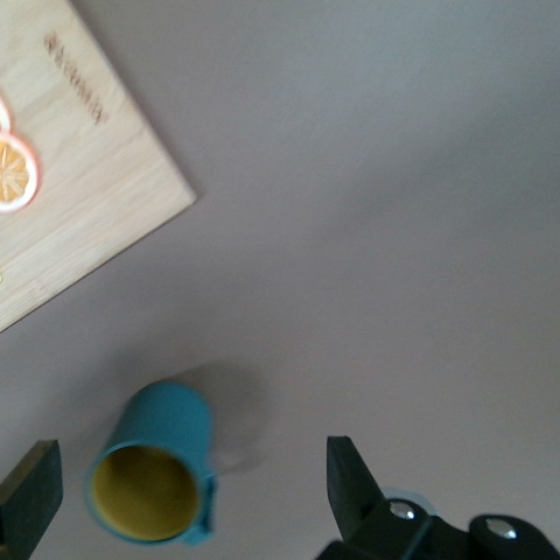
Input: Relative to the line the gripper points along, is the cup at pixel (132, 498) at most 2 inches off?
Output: no
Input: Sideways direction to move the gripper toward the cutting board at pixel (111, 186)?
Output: left
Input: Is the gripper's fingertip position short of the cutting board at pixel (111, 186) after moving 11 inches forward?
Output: no
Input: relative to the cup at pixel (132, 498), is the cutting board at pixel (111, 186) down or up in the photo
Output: up
